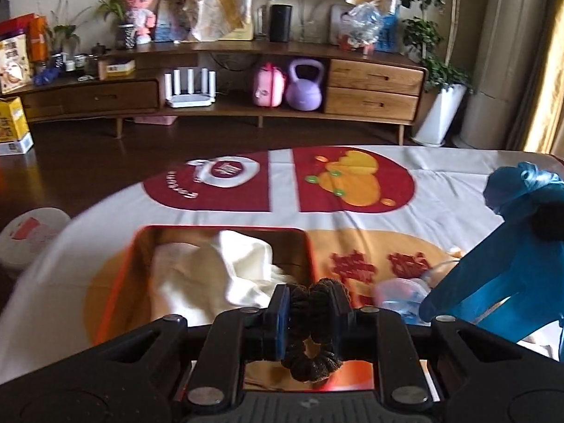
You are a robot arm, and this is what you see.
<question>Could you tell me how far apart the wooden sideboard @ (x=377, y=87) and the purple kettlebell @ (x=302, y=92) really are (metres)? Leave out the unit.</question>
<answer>0.38</answer>
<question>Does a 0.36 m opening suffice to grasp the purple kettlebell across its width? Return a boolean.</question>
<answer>True</answer>
